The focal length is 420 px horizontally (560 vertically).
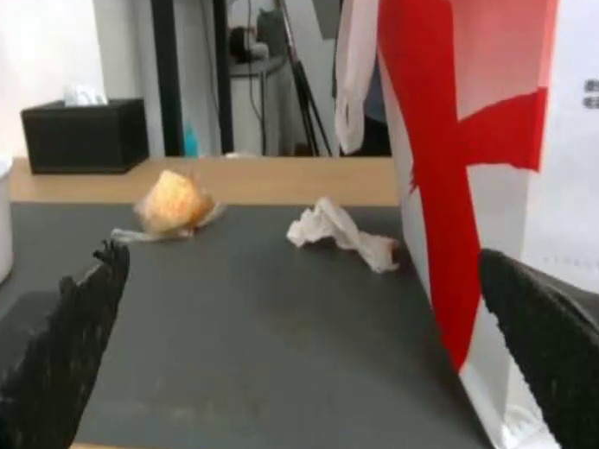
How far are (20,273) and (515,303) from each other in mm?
509

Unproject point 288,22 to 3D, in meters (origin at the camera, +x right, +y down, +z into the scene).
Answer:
(-0.076, -0.961, 2.710)

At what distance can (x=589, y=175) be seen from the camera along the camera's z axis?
0.222m

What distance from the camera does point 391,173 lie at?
0.757 m

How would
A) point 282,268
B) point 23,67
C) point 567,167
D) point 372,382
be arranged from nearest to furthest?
point 567,167, point 372,382, point 282,268, point 23,67

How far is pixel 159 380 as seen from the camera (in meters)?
0.312

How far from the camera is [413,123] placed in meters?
0.294

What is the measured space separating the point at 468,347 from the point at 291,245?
26.4 centimetres

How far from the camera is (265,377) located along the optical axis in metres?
0.316

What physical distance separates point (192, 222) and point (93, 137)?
37.1 cm

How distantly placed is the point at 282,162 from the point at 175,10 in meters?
0.483

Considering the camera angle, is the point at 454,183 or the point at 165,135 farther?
the point at 165,135

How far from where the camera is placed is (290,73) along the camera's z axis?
2734mm

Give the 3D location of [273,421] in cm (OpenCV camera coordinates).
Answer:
(-1.8, 10.1, 28.1)

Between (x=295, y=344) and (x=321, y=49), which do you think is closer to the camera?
(x=295, y=344)

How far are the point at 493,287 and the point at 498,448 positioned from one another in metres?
0.179

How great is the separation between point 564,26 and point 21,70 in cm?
100.0

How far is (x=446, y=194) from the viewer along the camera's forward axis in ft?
0.893

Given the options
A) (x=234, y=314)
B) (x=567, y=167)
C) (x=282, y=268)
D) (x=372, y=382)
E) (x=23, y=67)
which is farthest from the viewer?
(x=23, y=67)

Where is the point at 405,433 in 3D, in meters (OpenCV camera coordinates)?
(0.069, 0.102, 0.274)

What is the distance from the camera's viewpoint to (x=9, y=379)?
0.226 ft

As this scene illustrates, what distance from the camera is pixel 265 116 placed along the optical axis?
206.8cm

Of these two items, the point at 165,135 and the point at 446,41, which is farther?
the point at 165,135
